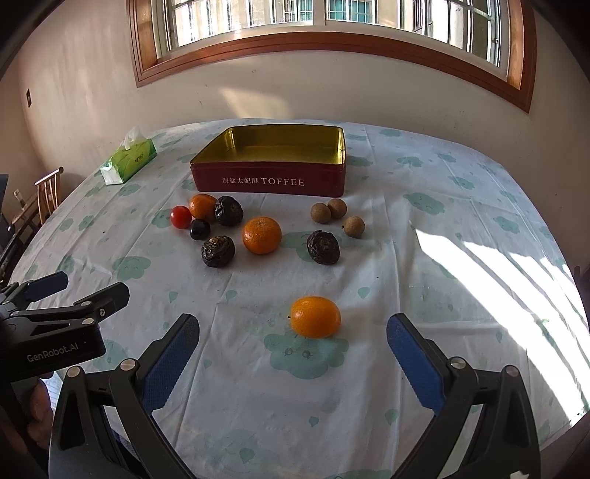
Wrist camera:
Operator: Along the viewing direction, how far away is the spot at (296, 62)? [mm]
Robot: 528 mm
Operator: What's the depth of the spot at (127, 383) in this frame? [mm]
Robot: 50 mm
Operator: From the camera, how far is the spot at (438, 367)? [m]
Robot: 0.061 m
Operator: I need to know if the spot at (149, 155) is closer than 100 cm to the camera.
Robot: yes
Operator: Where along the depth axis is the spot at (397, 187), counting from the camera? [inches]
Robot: 12.7 in
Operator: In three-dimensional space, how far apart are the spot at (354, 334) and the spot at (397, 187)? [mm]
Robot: 249 mm
